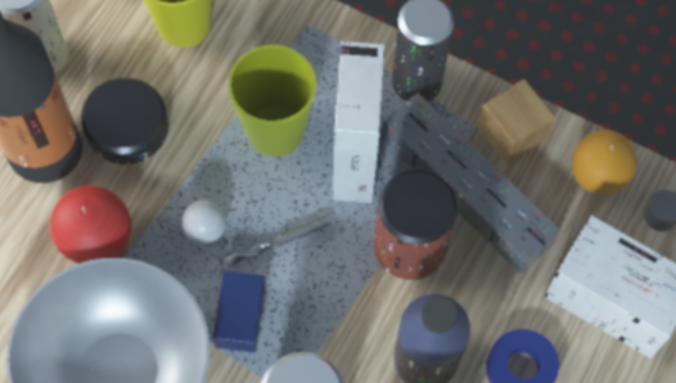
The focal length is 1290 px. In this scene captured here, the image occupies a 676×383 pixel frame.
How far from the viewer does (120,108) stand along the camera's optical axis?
1.314 metres

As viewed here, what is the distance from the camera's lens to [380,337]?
1261 mm

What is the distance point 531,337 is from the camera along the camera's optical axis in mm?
1244

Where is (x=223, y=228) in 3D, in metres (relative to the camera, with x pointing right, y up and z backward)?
(-0.112, -0.036, -1.276)

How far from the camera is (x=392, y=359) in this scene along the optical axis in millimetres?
1253

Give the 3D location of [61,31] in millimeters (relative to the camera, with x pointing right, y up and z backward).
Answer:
(-280, 161, -1338)

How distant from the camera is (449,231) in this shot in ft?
3.924

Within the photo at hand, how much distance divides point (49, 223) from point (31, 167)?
0.063 m

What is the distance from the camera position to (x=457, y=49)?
2.155 meters

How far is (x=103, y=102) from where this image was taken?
4.321ft

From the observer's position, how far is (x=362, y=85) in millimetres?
1183

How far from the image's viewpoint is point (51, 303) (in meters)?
1.225

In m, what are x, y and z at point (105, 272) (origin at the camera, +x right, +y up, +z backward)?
(-0.219, -0.077, -1.230)
